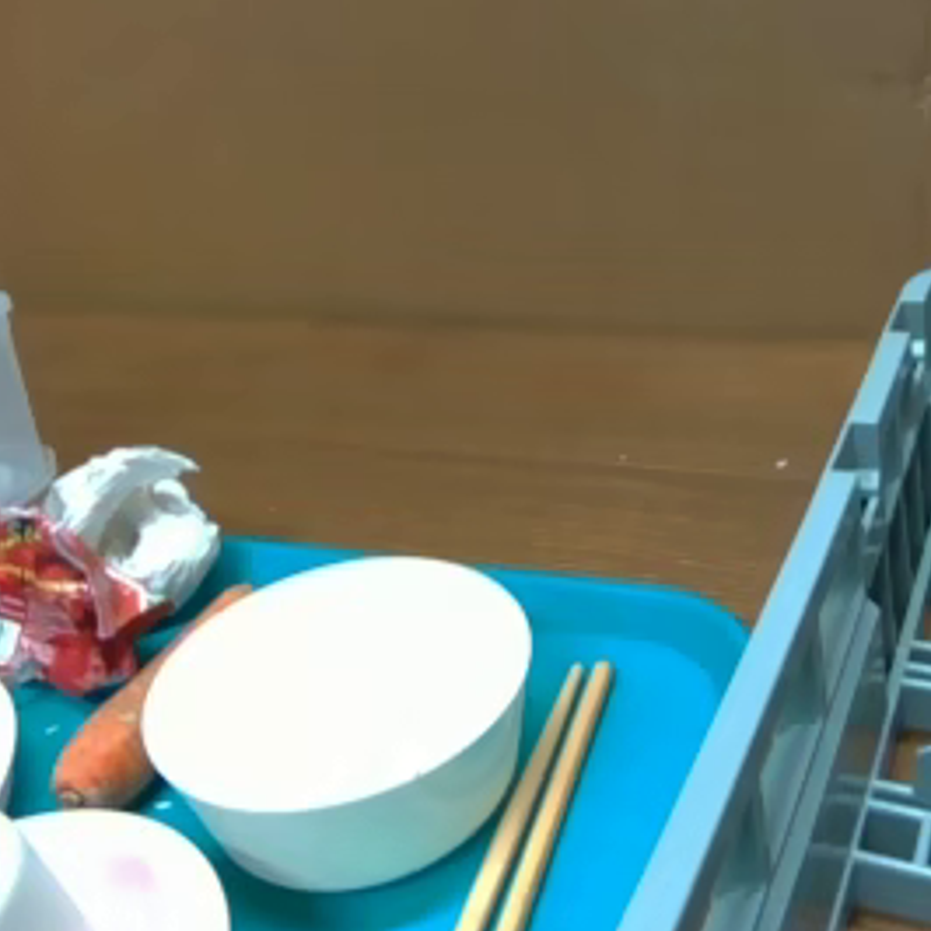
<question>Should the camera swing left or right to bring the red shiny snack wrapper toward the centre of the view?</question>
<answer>Left</answer>
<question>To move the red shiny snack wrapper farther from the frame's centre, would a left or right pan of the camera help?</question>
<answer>Right</answer>
